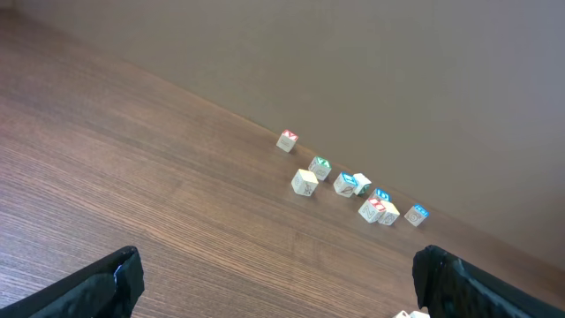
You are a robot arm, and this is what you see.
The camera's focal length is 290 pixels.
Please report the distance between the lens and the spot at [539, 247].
28.4 inches
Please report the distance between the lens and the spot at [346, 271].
14.5 inches
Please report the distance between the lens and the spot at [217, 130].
20.3 inches
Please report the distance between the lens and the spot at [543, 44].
20.3 inches
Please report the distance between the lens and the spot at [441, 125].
23.6 inches
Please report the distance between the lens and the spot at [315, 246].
15.1 inches
